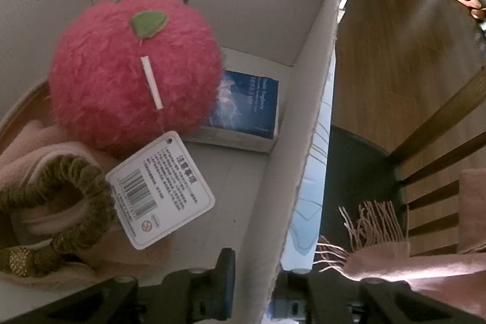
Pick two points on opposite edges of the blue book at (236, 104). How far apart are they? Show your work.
Real size ~ 5.2 cm
Endpoints: (230, 146), (241, 73)
Size in the image = sqrt((241 - 230)**2 + (146 - 73)**2) = 74 px
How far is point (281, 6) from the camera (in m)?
0.215
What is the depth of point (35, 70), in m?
0.218
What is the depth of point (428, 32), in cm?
148.4
